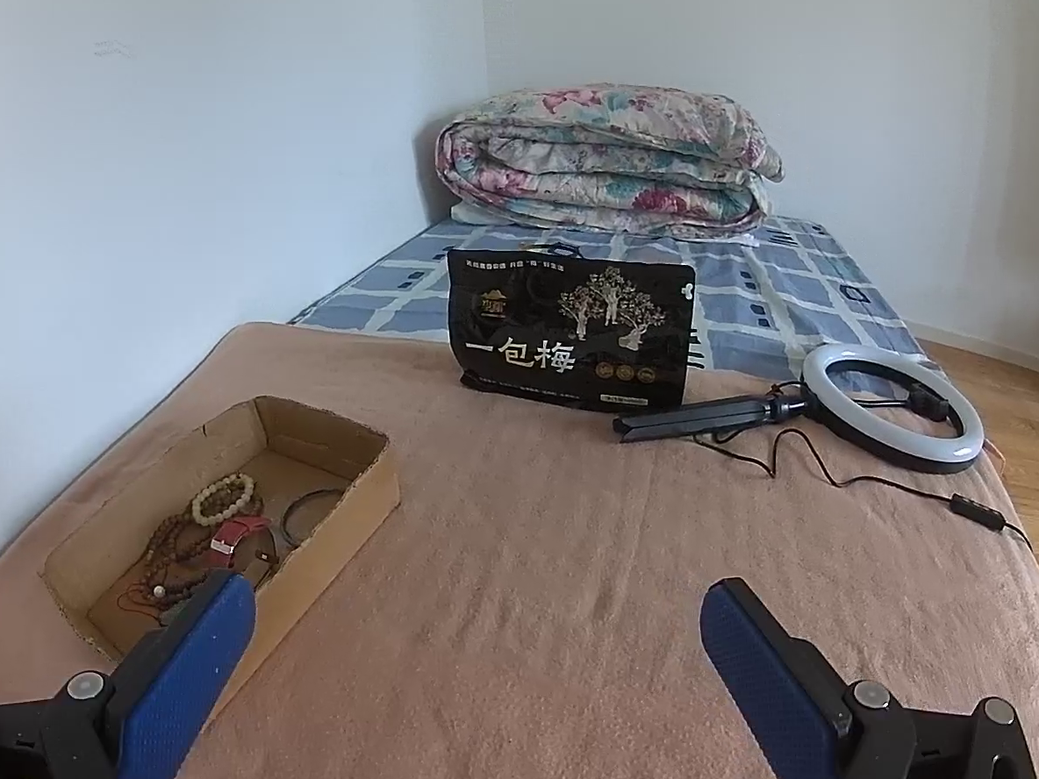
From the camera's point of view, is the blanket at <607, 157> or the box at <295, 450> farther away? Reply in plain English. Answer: From the camera's viewpoint, the farther of the box at <295, 450> and the blanket at <607, 157> is the blanket.
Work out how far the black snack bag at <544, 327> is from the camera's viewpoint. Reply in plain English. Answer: From the lens, the black snack bag at <544, 327> is about 50.6 centimeters away.
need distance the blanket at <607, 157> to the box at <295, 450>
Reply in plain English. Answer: The blanket at <607, 157> and the box at <295, 450> are 90.3 centimeters apart.
